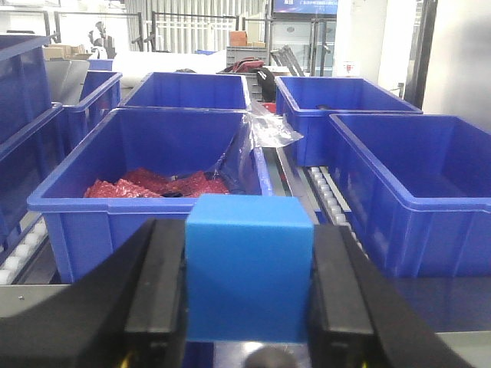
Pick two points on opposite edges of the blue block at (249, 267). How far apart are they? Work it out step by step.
Real size ≈ 4.2 cm
Edge pixels: (248, 339), (250, 196)
Size in pixels = sqrt((250 - 248)^2 + (339 - 196)^2) = 143 px
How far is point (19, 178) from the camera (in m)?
0.74
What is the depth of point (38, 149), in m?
0.82
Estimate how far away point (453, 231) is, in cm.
59.0
